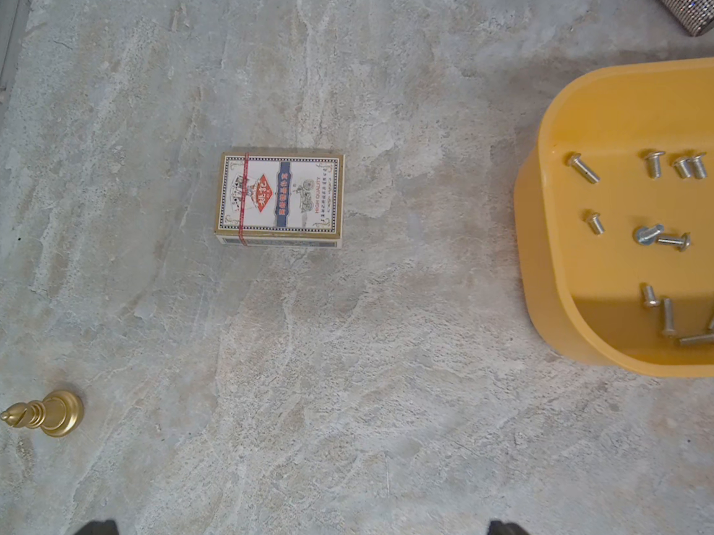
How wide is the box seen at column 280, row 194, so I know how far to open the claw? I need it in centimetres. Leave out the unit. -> 8.5
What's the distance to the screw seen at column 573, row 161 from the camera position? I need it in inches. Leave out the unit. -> 11.1
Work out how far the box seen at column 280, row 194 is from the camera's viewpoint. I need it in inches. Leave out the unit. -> 11.1
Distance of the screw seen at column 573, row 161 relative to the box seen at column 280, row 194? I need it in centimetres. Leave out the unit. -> 20.0
